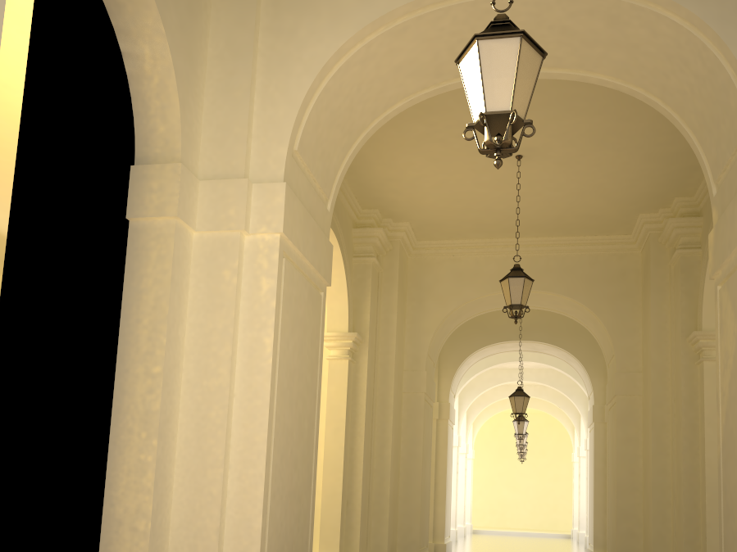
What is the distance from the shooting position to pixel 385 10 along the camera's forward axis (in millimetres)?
6348

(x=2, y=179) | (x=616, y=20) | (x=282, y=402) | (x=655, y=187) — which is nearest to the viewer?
(x=282, y=402)

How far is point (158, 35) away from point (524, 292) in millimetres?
6220

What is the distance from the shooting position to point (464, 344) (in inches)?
730

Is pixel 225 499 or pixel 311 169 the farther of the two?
pixel 311 169

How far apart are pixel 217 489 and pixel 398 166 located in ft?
23.8

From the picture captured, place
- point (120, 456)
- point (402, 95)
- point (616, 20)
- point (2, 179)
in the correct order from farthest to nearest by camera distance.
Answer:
1. point (2, 179)
2. point (402, 95)
3. point (616, 20)
4. point (120, 456)

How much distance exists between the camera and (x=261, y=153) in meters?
6.21

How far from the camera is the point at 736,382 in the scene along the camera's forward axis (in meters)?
5.58

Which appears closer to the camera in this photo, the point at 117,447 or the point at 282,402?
the point at 117,447

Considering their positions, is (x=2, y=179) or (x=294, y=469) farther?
(x=2, y=179)

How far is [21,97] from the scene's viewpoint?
10.5m

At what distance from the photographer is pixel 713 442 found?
415 inches

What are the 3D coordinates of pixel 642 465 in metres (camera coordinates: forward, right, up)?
(12.58, 4.98, -3.41)

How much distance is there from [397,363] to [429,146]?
4.26 metres

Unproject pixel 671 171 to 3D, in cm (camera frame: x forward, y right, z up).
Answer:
(1127, 459, 156)

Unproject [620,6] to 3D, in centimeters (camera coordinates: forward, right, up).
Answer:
(620, 202, 213)

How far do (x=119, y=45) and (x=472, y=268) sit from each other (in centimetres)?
953

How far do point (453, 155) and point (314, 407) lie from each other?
5646 mm

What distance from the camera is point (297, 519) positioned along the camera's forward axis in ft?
20.0

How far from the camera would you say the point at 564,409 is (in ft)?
97.9

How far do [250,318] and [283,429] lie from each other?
95 cm

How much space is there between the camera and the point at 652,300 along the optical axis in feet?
41.0
